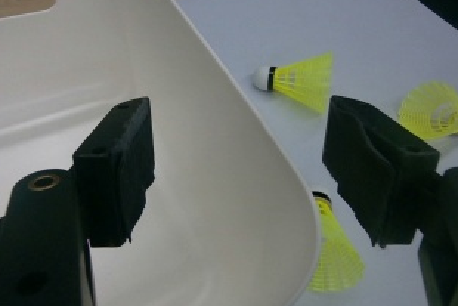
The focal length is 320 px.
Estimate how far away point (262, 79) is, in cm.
34.1
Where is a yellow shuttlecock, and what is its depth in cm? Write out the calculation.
Pixel: (299, 79)
Opposite edges: (255, 75), (330, 83)
Size in the image = √((330 - 255)² + (83 - 75)²) = 75 px
Physical size ≈ 7.7 cm
Depth = focal length × physical size / size in the image = 320 × 7.7 / 75 = 32.9 cm
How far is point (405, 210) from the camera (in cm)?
7.7
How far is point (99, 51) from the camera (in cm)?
28.8
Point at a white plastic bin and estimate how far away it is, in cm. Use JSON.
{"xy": [15, 80], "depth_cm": 27.5}
